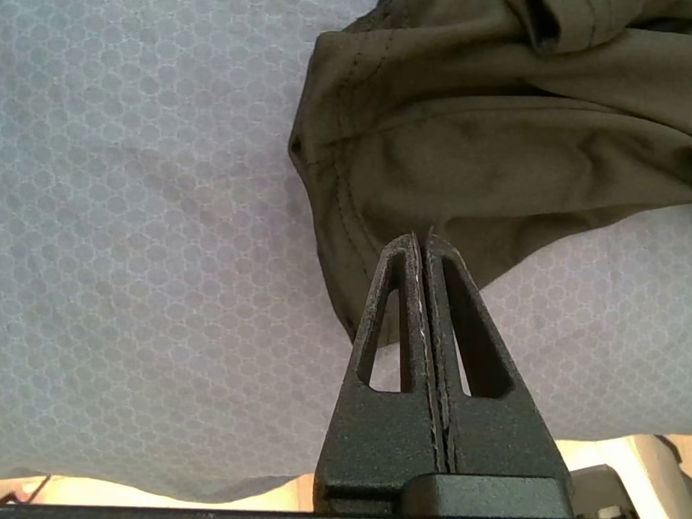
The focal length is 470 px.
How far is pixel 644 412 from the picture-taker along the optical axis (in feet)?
0.695

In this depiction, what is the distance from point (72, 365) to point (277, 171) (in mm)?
113

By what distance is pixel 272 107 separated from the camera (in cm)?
17.9

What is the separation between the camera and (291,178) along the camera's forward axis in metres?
0.180

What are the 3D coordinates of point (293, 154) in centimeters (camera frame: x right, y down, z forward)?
(-1.9, -3.8, 17.3)

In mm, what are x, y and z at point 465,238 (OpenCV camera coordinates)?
(46, -8, 177)

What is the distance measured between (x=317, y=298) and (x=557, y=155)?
10.6 cm

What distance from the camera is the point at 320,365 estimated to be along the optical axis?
0.630 ft

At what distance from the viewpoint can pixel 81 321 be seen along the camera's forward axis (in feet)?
0.619

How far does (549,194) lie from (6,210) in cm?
20.4

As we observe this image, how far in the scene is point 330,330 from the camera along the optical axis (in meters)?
0.189

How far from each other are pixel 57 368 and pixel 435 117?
0.582 ft

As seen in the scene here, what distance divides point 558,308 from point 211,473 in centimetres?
17.3

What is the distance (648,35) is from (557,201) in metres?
0.064

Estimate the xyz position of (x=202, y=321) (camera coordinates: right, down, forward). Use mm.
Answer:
(-56, 24, 187)

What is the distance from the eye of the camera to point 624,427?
0.221m

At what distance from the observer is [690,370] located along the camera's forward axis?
200 mm

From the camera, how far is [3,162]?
0.185m
